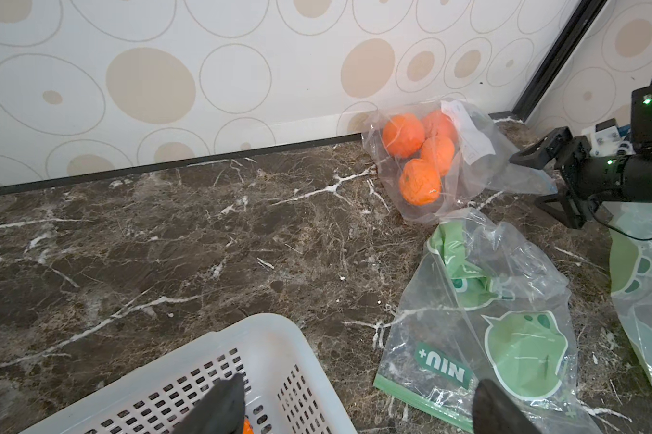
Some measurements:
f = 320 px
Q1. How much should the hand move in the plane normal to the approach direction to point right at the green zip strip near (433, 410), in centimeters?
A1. 8.8 to the right and 25.9 down

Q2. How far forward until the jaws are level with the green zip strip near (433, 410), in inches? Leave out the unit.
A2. 6.6

